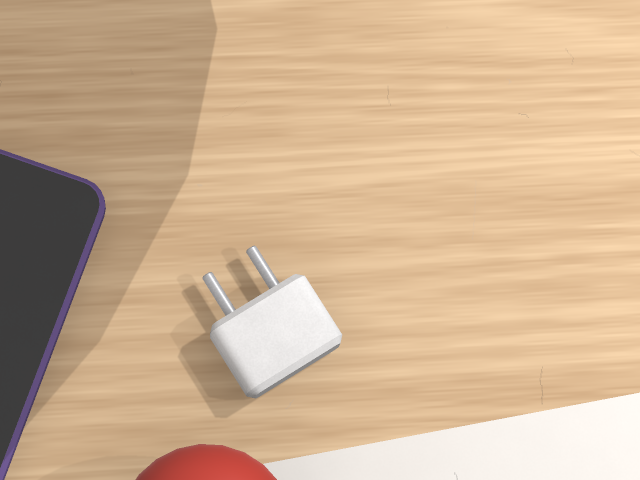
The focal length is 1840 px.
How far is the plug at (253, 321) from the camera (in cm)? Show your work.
Real span ≈ 4.1 cm
Edge pixels: (215, 346), (311, 286)
Apparent span = √((311 − 215)² + (346 − 286)²) = 113 px
Depth = focal length × real span ÷ apparent span = 1840 × 4.1 ÷ 113 = 66.8 cm
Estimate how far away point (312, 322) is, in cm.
66.9
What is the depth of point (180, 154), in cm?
69.7
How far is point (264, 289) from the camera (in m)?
0.688
